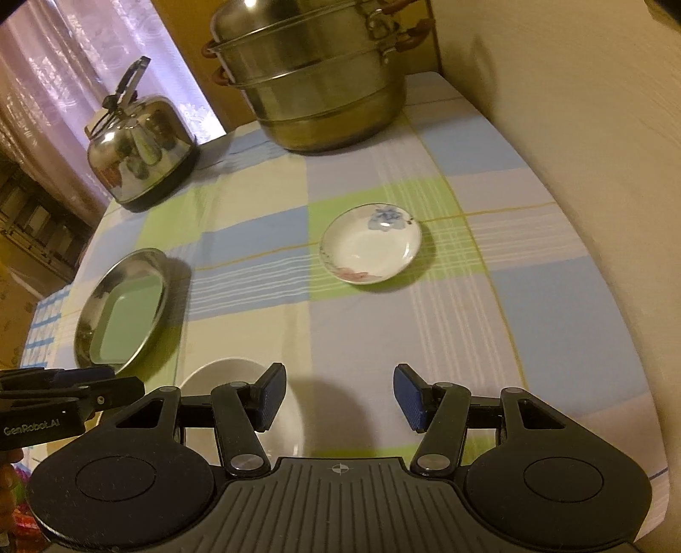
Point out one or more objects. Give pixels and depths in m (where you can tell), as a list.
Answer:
- plain white bowl (225, 374)
- small flowered dish (370, 245): 0.320 m

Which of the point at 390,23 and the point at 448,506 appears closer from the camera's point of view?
the point at 448,506

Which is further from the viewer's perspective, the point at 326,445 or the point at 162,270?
the point at 162,270

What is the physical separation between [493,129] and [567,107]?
0.175m

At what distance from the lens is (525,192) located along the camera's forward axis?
1.001 feet

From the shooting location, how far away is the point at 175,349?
0.334 meters

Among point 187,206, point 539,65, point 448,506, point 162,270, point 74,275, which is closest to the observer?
point 448,506

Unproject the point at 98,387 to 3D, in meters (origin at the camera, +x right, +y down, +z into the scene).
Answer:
(-0.144, 0.056, 0.145)

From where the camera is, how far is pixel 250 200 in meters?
0.440

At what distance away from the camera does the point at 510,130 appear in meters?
0.358

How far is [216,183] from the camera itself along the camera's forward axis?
50.7 cm

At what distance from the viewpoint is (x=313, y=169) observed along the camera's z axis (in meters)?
0.434

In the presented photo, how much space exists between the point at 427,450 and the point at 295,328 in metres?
0.247

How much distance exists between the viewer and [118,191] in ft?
1.683

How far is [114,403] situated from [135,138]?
0.456m

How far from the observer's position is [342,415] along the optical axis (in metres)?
0.243

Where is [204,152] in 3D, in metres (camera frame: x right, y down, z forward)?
(-0.297, -0.313, 0.607)

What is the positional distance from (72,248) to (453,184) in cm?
248.0
